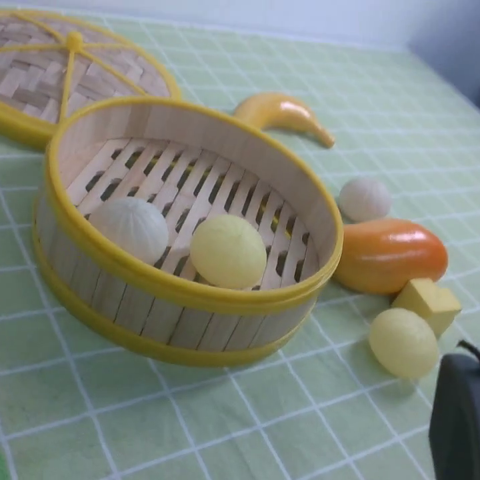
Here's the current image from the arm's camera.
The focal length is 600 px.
**Question:** Does the left side of the frame lie nearer to the yellow bun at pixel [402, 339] than the right side does?
**Answer:** no

**Question:** After a horizontal flip (left swapped with right), which half of the image would the yellow bun be in, right or left?
**Answer:** left

